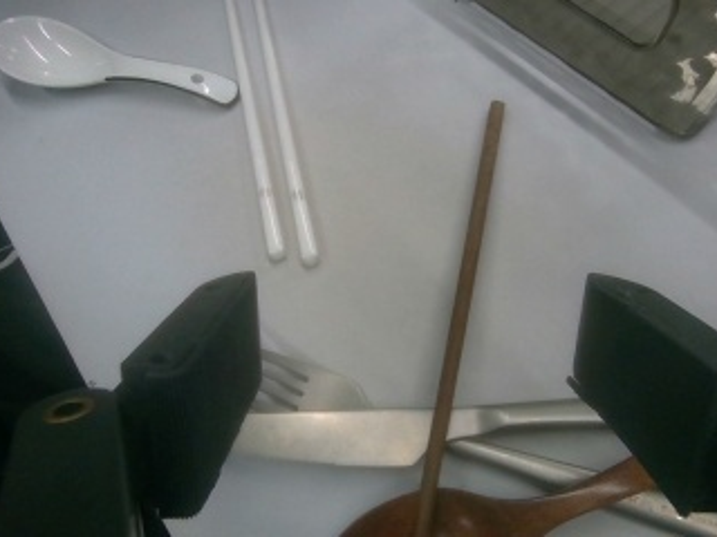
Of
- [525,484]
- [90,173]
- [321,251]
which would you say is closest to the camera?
[525,484]

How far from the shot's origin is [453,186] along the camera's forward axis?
222 millimetres

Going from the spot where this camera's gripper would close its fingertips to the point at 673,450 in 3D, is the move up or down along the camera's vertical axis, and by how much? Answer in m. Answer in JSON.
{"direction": "down", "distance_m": 0.021}

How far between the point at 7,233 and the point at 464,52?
0.244 meters

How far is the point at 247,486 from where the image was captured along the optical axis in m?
0.179

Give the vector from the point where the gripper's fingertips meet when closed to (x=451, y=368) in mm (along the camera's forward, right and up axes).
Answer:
(74, 24, -32)

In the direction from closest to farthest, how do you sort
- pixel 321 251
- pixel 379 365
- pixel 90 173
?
pixel 379 365, pixel 321 251, pixel 90 173

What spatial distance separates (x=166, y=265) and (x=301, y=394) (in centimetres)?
8.8

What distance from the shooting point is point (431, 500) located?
0.158 m

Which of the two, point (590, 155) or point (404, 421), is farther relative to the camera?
point (590, 155)

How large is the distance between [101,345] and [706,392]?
21.2cm

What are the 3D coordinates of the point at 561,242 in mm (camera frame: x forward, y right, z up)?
(206, 87, 11)

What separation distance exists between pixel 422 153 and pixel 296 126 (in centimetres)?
6.5

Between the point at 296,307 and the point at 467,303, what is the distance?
0.071 metres

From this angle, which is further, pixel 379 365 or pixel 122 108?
pixel 122 108

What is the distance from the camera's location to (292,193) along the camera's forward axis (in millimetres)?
227

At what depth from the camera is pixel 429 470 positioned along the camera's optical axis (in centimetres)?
16.7

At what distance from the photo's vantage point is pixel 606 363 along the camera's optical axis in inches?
3.51

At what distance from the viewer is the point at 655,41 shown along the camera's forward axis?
0.194 metres

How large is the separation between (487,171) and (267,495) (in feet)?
0.536

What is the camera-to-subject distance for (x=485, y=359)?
0.189m

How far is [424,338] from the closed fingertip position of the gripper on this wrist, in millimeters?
87

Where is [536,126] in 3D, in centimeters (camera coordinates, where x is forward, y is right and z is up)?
(23.0, 8.6, 6.8)

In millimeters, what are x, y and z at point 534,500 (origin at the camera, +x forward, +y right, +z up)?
(155, 57, -75)

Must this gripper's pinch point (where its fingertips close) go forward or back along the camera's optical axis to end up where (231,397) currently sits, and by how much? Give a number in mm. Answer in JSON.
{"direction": "back", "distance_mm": 28}

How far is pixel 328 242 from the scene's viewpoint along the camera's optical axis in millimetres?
217
